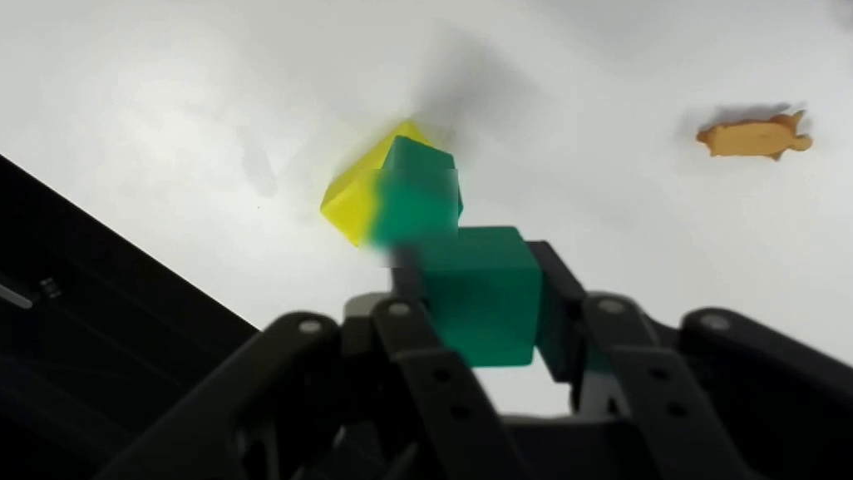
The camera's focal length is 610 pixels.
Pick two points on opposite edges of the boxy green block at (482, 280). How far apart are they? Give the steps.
Real span ≈ 3.8 cm
Opposite edges: (471, 228), (501, 365)
Apparent span = √((501 - 471)² + (365 - 228)²) = 140 px
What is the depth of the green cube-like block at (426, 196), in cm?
23.7
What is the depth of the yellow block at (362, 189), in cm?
31.0
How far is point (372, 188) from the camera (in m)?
0.296
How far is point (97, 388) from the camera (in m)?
1.341
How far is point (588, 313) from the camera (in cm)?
12.5
